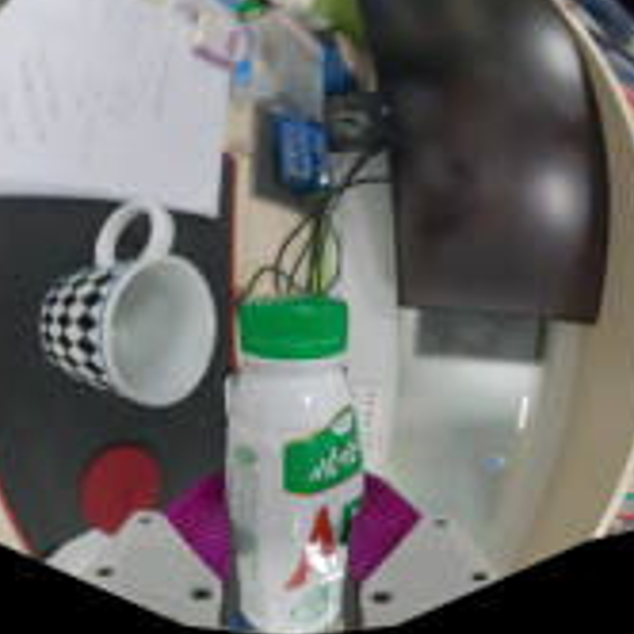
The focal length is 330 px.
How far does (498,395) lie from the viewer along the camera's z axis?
48.7 cm

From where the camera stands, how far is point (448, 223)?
1.324 feet

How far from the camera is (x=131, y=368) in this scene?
0.178 m

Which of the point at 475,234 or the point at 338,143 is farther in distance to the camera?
the point at 338,143

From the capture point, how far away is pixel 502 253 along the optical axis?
1.274ft

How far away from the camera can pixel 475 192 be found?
0.372 metres

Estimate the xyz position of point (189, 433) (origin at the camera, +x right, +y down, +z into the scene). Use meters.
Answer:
(-0.125, 0.115, 0.298)

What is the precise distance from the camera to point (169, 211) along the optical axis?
0.871 ft

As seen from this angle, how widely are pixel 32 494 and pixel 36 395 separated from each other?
74 mm

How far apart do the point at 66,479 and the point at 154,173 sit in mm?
247

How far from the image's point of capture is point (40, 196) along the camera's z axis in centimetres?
14.7

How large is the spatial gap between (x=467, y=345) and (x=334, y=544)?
47.1 cm

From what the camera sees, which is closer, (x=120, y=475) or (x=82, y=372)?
(x=82, y=372)

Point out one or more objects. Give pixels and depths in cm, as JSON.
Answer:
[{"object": "dark mat", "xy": [36, 425], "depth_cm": 15.0}, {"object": "blue box", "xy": [315, 150], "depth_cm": 43.1}, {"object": "dark panel", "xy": [486, 101], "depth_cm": 30.9}]

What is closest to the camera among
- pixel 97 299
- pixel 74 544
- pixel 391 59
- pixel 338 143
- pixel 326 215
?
pixel 97 299

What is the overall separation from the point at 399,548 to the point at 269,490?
4.4 cm

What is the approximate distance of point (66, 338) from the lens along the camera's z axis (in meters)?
0.139

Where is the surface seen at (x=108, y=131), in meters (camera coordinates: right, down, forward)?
(-0.148, -0.139, 0.179)
